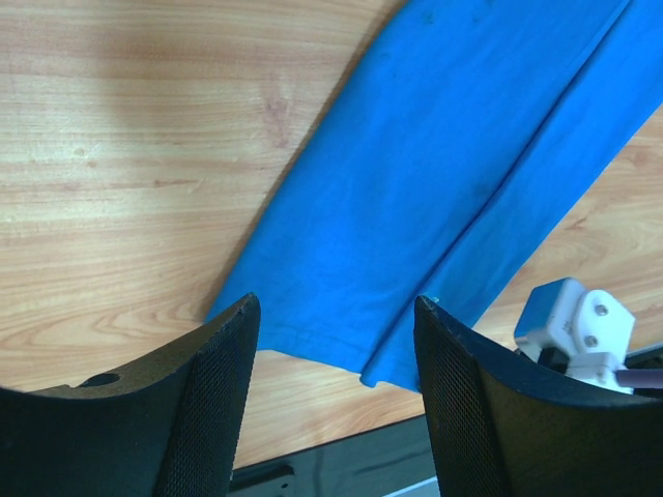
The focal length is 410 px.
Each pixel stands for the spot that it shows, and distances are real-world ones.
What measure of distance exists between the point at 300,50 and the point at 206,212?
0.10 metres

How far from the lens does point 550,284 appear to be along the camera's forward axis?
211 mm

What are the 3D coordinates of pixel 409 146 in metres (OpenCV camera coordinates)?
(0.043, -0.063, 0.242)

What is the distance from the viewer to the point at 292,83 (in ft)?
0.66

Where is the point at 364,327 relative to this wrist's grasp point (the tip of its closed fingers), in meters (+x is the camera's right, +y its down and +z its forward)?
(0.020, 0.036, 0.153)

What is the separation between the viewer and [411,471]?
0.45m

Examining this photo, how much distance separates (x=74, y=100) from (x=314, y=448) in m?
0.32

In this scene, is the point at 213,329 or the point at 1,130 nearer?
the point at 213,329

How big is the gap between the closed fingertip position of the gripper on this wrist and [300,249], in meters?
0.10

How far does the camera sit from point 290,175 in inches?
8.80

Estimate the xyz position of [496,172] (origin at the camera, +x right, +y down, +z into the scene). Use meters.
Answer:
(0.109, -0.054, 0.277)

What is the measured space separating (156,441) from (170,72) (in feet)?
0.55

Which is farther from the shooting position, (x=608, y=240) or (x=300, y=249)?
(x=608, y=240)

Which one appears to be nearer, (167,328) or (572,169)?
(167,328)

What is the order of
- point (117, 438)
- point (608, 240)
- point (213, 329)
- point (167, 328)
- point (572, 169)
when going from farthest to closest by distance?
point (608, 240) → point (572, 169) → point (167, 328) → point (213, 329) → point (117, 438)

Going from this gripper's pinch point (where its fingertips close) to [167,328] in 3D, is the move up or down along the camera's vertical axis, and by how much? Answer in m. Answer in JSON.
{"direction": "down", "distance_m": 0.026}

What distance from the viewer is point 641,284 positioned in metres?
0.45

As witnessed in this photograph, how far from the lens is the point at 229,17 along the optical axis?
0.585 feet

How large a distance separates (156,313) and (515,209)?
25.7 centimetres

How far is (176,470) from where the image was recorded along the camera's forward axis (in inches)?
2.91

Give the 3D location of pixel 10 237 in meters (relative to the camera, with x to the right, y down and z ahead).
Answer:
(-0.154, -0.006, 0.187)

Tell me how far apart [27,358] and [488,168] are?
0.983 feet

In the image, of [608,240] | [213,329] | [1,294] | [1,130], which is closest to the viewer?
[213,329]

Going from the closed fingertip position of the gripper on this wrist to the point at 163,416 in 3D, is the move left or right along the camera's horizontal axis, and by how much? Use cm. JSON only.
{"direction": "left", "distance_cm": 2.9}

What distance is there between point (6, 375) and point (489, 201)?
1.035ft

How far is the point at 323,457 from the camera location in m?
0.37

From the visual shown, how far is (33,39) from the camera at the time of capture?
0.516ft
